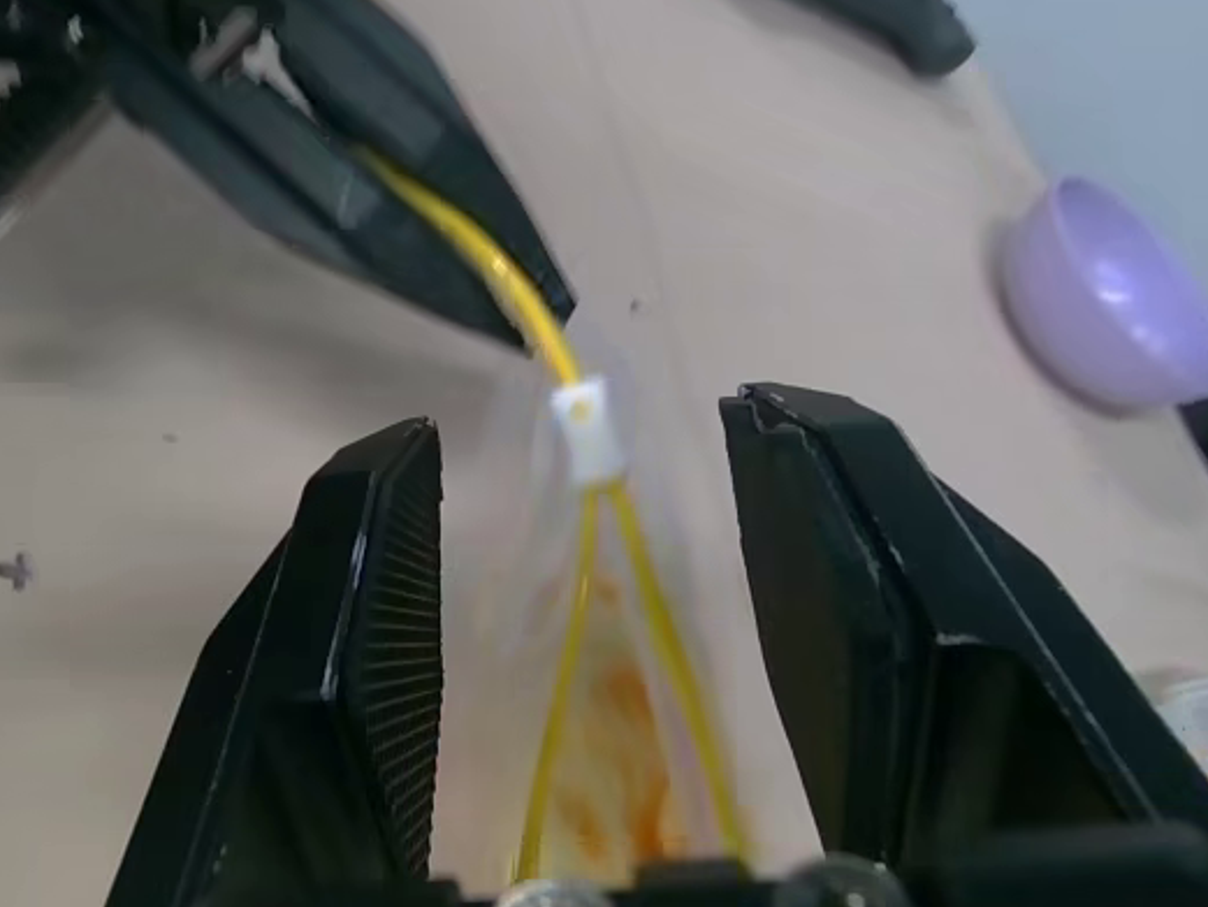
The camera is separated from the purple bowl by 19.0in.
The purple bowl measures 4.7in across.
